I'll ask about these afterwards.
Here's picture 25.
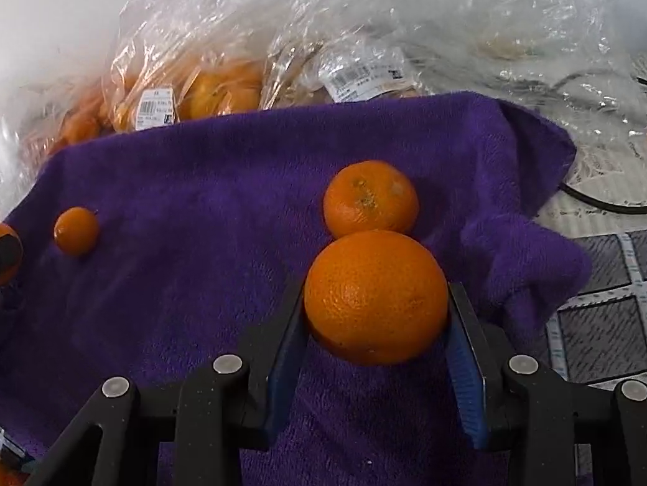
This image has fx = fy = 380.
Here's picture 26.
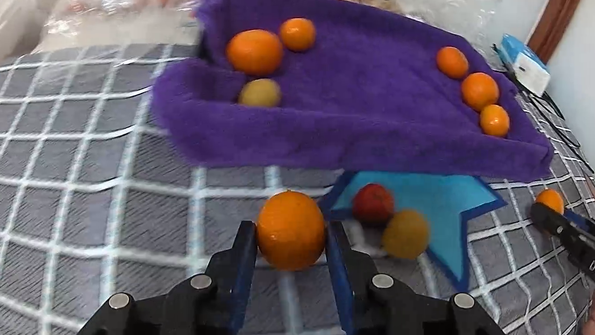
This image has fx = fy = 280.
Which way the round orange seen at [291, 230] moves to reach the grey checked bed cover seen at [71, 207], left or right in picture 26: left.
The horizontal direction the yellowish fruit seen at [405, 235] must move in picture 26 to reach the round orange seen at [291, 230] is left.
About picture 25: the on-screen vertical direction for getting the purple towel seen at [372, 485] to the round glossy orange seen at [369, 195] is up
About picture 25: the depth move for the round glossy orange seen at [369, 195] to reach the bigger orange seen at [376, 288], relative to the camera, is closer
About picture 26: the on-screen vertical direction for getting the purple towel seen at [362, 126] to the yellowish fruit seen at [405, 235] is down
